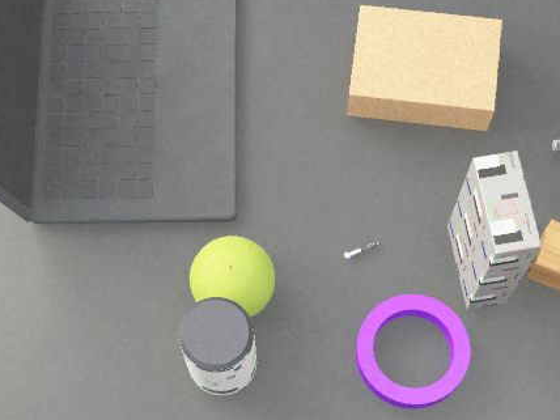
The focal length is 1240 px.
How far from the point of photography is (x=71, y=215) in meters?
1.234

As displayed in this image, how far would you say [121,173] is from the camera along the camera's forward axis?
1248 mm

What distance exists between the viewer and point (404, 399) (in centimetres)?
115.9

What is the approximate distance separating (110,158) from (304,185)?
0.649 ft

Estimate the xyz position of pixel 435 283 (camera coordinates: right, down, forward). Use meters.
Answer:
(0.151, 0.072, 1.221)

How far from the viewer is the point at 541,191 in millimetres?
1252

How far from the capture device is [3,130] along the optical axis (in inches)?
46.51

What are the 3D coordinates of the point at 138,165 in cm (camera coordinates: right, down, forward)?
(-14.3, -4.5, 125.1)

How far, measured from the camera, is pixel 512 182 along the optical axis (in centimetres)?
106.2

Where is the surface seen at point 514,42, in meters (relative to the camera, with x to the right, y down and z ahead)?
(0.243, -0.174, 1.308)

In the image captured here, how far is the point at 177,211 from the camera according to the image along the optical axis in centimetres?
123.5

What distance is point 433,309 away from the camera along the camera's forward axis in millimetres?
1188

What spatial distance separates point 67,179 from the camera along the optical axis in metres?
1.246
